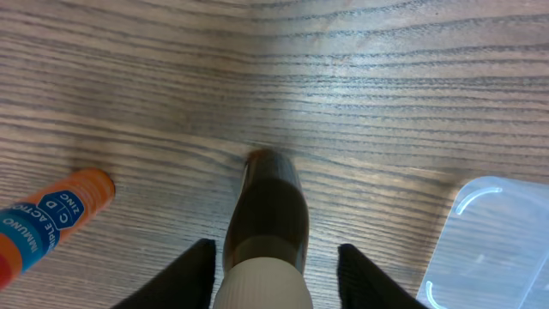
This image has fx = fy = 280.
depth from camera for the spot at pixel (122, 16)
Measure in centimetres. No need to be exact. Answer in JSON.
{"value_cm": 15}
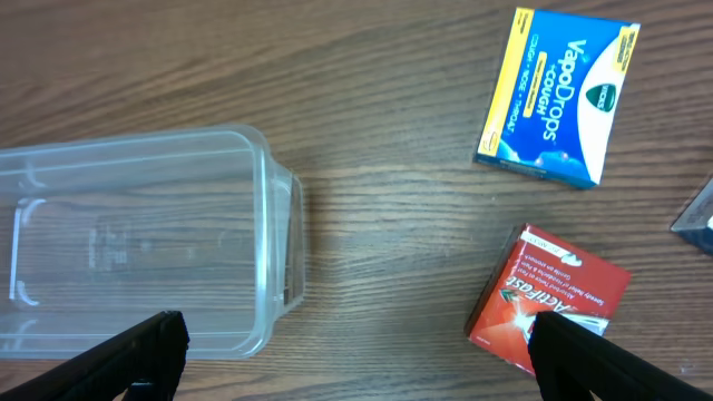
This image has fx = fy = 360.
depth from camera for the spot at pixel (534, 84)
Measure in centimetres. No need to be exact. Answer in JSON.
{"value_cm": 25}
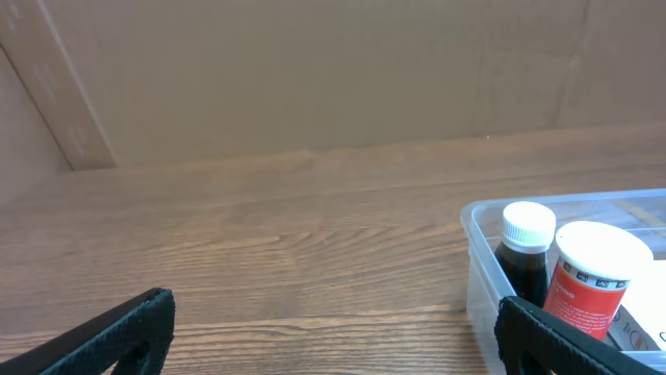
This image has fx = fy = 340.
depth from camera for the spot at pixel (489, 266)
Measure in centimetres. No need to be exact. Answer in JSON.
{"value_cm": 20}
